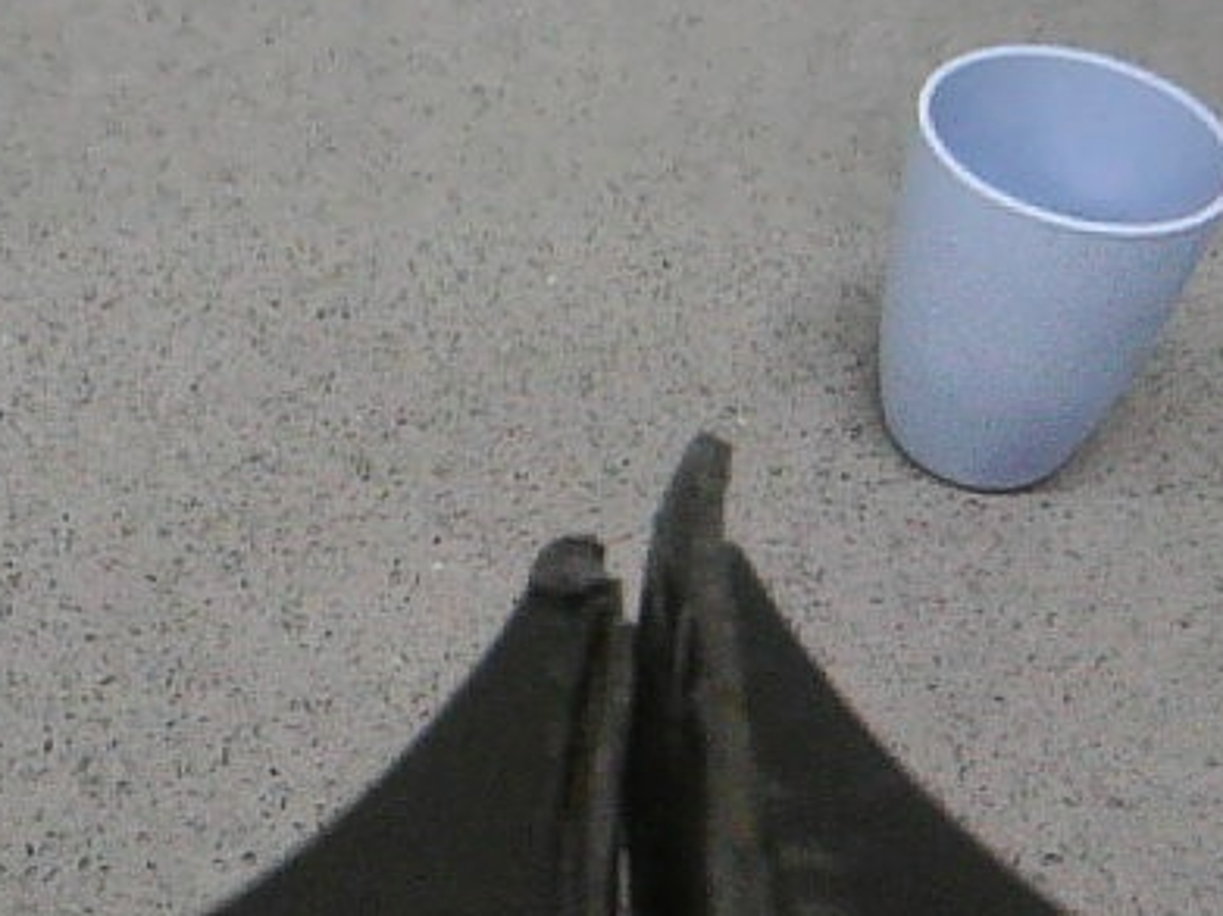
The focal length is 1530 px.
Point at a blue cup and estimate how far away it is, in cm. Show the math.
Pixel: (1071, 186)
Edges: (1006, 487), (1099, 53)
Span in pixels = √((1099 - 1006)² + (487 - 53)²) = 444 px
Physical span ≈ 11.8 cm
Depth = focal length × physical span / span in pixels = 1530 × 11.8 / 444 = 40.7 cm
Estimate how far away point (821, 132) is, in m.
0.55
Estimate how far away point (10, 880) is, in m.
0.32
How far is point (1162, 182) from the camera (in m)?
0.40
